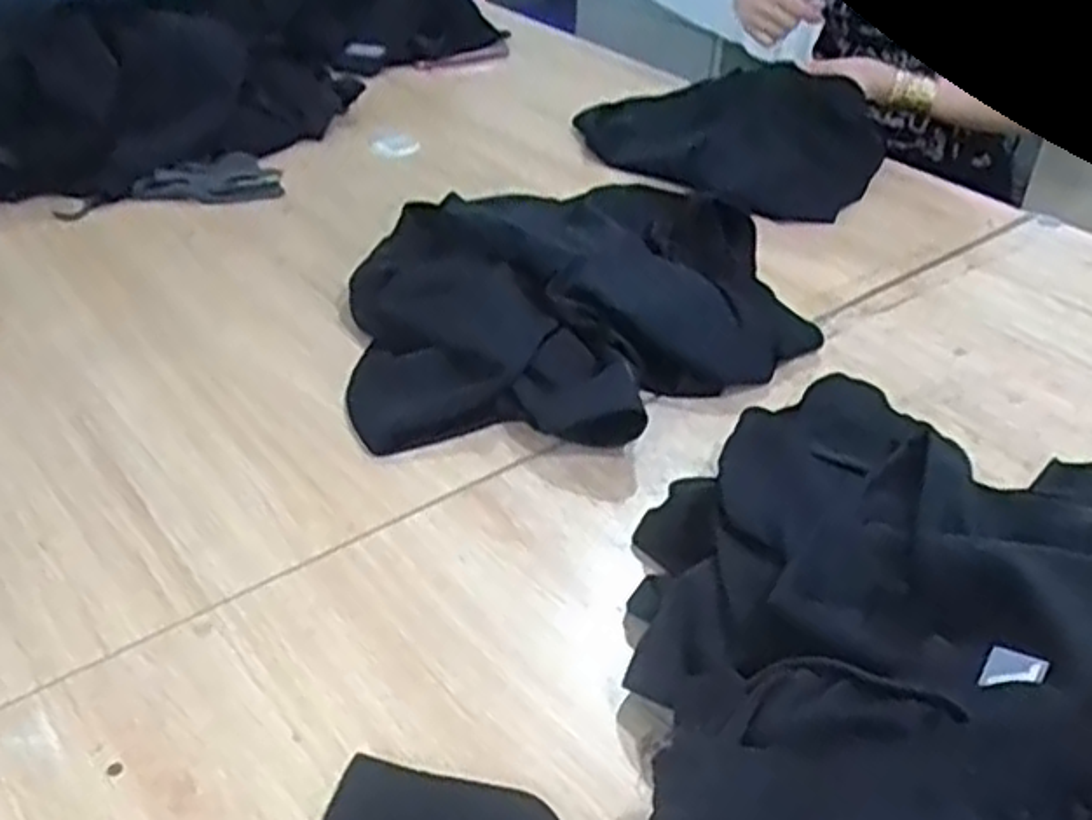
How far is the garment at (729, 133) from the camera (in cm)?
122.5
